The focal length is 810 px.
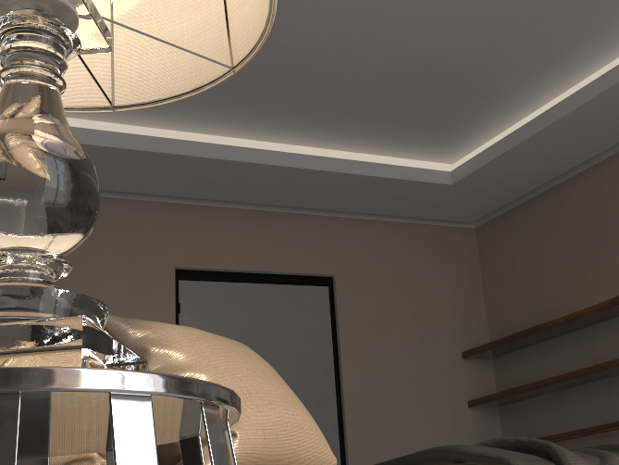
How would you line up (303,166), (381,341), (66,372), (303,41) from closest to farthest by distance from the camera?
(66,372) → (303,41) → (303,166) → (381,341)

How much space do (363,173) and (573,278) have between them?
1440 mm

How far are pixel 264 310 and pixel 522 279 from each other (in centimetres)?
169

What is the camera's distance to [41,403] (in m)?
0.60

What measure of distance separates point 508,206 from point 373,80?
1.74 m

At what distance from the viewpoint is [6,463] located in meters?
0.53

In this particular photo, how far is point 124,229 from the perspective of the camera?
4.90 m

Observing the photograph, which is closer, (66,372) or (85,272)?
(66,372)

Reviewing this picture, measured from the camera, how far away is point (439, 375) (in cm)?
522

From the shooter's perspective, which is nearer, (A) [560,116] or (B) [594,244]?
(A) [560,116]

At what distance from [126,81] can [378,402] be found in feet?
13.7

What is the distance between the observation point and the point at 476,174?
4876 millimetres

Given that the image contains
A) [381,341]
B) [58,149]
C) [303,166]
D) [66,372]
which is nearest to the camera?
[66,372]

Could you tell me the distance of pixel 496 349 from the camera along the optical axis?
510 centimetres

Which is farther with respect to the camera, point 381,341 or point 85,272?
point 381,341

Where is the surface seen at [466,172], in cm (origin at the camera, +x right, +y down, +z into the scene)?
(95, -36, 489)

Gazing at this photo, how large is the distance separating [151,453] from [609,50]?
3.92 meters

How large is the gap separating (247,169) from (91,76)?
3607 mm

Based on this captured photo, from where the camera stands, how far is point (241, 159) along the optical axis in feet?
15.0

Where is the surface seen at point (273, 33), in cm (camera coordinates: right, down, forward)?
(-15, -90, 379)

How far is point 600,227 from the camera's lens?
4.70 m

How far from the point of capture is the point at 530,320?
512 centimetres

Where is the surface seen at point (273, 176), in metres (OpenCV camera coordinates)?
(-0.20, -0.32, 4.77)
